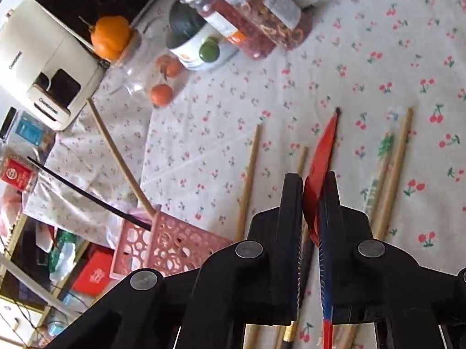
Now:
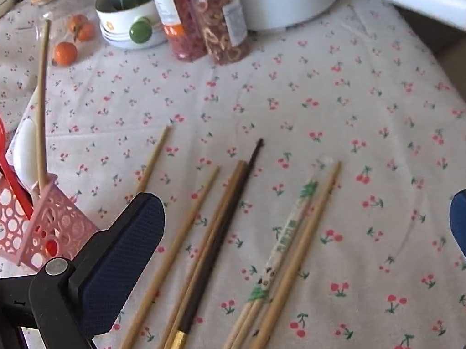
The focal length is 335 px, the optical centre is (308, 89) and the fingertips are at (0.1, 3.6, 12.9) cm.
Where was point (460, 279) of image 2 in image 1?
out of view
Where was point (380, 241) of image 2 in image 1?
[461, 181]
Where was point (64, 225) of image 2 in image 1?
[181, 242]
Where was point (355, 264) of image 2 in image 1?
[439, 211]
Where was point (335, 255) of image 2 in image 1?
[420, 205]
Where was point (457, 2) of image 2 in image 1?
out of view
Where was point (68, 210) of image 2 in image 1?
[181, 229]
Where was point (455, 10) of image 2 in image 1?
out of view
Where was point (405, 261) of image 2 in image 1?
out of view
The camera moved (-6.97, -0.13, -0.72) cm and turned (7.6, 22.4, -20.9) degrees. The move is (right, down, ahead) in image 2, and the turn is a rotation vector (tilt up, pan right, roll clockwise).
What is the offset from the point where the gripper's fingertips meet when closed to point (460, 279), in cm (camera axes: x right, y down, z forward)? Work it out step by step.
Same point in image 1: out of view, so can't triangulate
Depth by eye ~ 20.5 cm
Right of the camera ~ 11.5 cm
Down from the camera ~ 14.4 cm
Offset = (right, down, depth) - fingertips = (11.5, 14.4, 20.5) - (0.1, 3.6, 12.9) = (11.4, 10.8, 7.6) cm
Is that point where the fingertips would close? no
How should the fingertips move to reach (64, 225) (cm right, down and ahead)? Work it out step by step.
Same point in image 1: (181, 242)
Lens distortion: too large to triangulate
Depth by eye ~ 18.9 cm
Right of the camera ~ -18.7 cm
Down from the camera ~ 10.4 cm
Offset = (right, down, depth) - fingertips = (-18.7, 10.4, 18.9) - (0.1, 3.6, 12.9) = (-18.8, 6.8, 6.0) cm
Is that point where the fingertips would close? no
